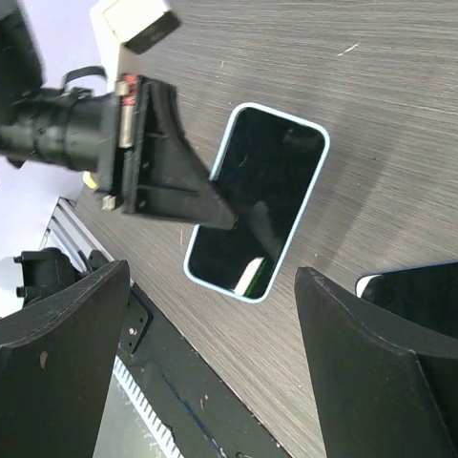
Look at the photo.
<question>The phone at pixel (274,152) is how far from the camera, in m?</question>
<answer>0.277</answer>
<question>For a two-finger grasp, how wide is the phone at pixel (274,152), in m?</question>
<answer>0.063</answer>
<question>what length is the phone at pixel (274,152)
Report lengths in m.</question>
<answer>0.150</answer>
